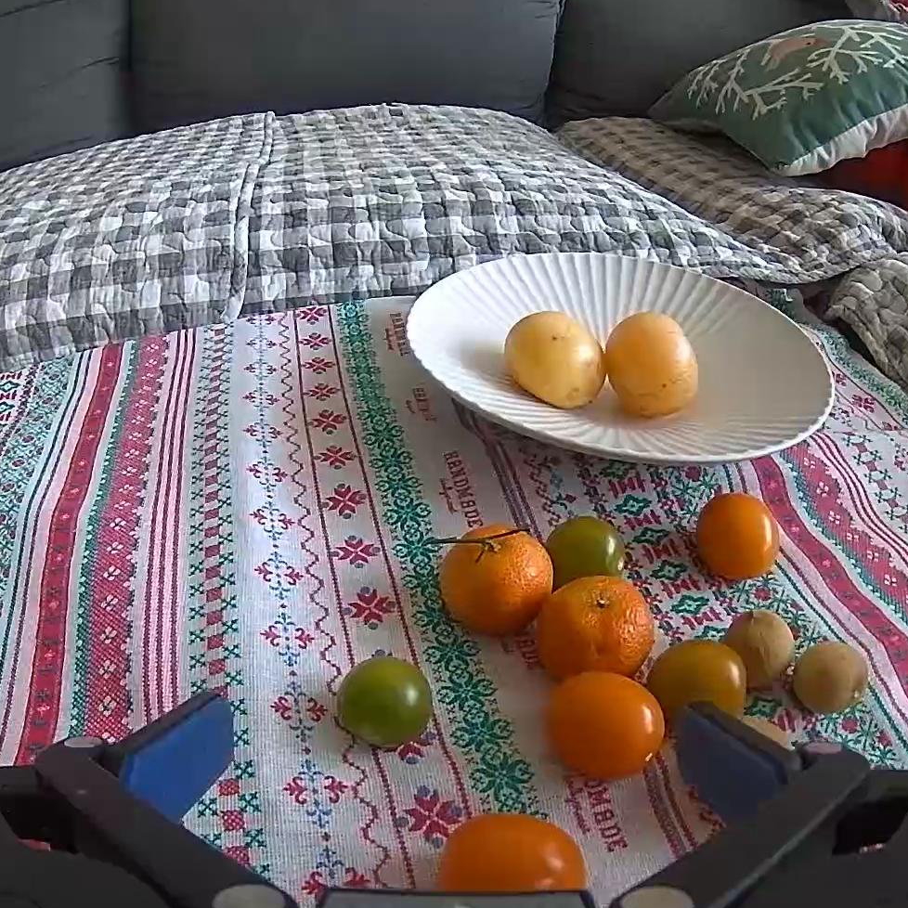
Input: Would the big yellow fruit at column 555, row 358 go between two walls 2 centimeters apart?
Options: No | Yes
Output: No
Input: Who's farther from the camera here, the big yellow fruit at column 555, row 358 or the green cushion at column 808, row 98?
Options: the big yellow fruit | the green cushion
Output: the green cushion
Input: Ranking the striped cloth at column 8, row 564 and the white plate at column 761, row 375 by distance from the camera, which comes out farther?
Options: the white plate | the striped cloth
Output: the white plate
